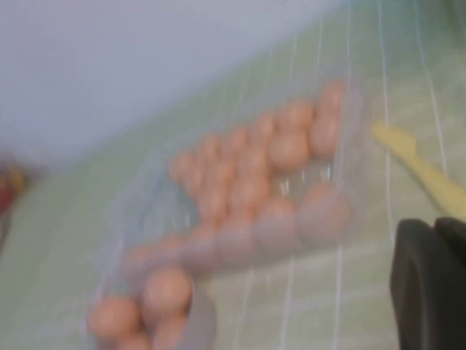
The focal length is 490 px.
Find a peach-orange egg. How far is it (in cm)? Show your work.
Location: (325, 128)
Opposite edges: (322, 158), (325, 115)
Apparent size = √((325 - 322)² + (158 - 115)²) = 43 px
Real size ≈ 4.2 cm
Distance from the camera = focal length × real size / apparent size = 490 × 4.2 / 43 = 47.9 cm
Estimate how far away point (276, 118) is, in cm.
54.0
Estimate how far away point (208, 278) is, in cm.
49.4
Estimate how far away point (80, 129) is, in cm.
99.5
